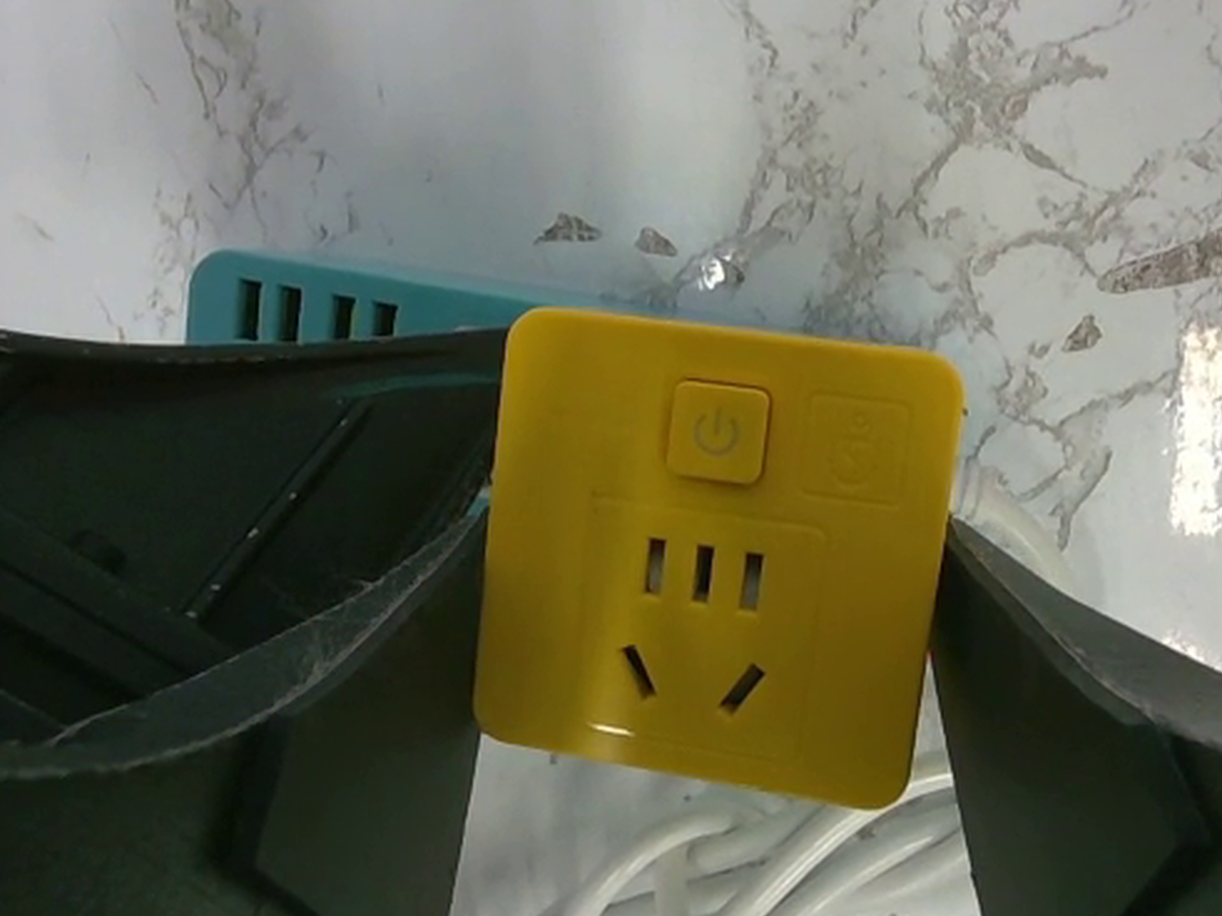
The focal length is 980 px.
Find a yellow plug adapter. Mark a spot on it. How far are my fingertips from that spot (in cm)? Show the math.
Where the fingertips would meet: pixel (709, 544), depth: about 14.9 cm
Yellow plug adapter: pixel (727, 431), depth: about 12.4 cm
Forward = object depth - fingertip depth = 12.4 - 14.9 = -2.5 cm
Right of the fingertips: about 0.3 cm
Down from the fingertips: about -1.8 cm
Total distance = sqrt(forward^2 + right^2 + down^2) = sqrt((-2.5)^2 + 0.3^2 + (-1.8)^2) = 3.1 cm
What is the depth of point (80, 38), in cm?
23.2
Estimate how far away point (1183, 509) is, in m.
0.202
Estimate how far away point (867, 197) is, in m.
0.202
